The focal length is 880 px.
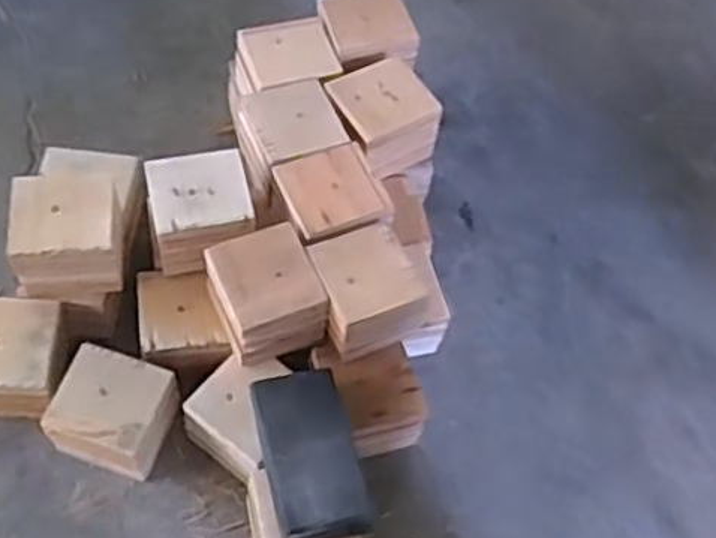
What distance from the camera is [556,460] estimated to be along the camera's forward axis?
0.882m

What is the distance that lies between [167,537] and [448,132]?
0.589 meters

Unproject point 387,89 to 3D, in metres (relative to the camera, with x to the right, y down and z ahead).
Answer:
(0.030, -0.187, 0.916)

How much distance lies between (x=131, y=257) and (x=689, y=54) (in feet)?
2.585

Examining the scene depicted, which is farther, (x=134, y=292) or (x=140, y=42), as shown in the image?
(x=140, y=42)

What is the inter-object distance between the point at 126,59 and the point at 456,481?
0.683 m

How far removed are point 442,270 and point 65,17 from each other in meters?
0.622

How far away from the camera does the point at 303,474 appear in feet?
2.393

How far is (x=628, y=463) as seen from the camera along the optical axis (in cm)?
89.3

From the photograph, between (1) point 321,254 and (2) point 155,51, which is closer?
(1) point 321,254

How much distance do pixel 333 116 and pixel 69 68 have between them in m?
0.430

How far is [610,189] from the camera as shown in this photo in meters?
1.061

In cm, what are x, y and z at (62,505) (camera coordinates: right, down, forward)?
(-27.9, 22.3, 81.9)

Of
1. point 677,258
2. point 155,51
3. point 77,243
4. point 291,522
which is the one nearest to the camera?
point 291,522

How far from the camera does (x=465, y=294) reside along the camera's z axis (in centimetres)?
98.0

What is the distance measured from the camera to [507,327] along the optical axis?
0.963 metres

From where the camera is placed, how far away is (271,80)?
36.72 inches

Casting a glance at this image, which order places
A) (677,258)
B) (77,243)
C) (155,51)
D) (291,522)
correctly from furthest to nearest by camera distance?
1. (155,51)
2. (677,258)
3. (77,243)
4. (291,522)

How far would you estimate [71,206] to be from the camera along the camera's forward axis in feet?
2.681

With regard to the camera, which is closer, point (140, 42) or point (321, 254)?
point (321, 254)

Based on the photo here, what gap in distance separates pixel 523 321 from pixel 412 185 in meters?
0.192

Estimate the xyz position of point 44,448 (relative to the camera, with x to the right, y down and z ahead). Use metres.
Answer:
(-0.306, 0.175, 0.845)

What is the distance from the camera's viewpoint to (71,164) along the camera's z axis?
3.078 feet
